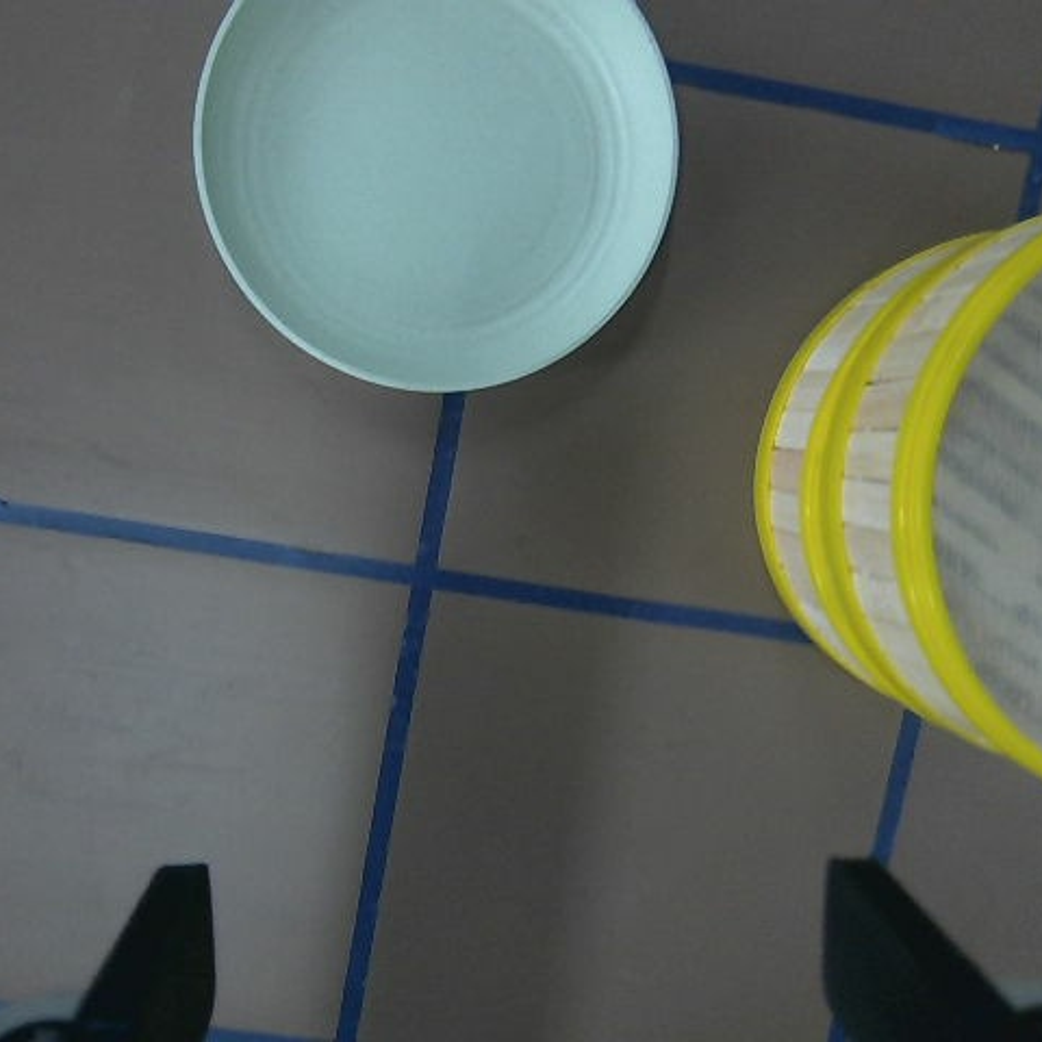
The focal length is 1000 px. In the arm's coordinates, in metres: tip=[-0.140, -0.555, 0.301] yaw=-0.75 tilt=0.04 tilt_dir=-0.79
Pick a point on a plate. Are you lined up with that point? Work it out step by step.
Plate: pixel (435, 183)
Going straight down, the gripper lands at: (434, 580)
Error right in the picture ≈ 0.003 m
Error up in the picture ≈ 0.175 m
Picture right, in the arm's axes = (cos(yaw), sin(yaw)) = (cos(-0.75), sin(-0.75)) = (0.732, -0.682)
Picture up, in the arm's axes = (-sin(yaw), cos(yaw)) = (0.682, 0.732)
Move = error right × picture right + error up × picture up = 0.003 × (0.732, -0.682) + 0.175 × (0.682, 0.732) = (0.122, 0.126) m
Goal = tip + move = (-0.140, -0.555) + (0.122, 0.126) = (-0.018, -0.429) m
Distance to move = √(0.122² + 0.126²) = 0.175 m
Lined up (within 0.02 m)? 0.175 ≥ 0.02, so no
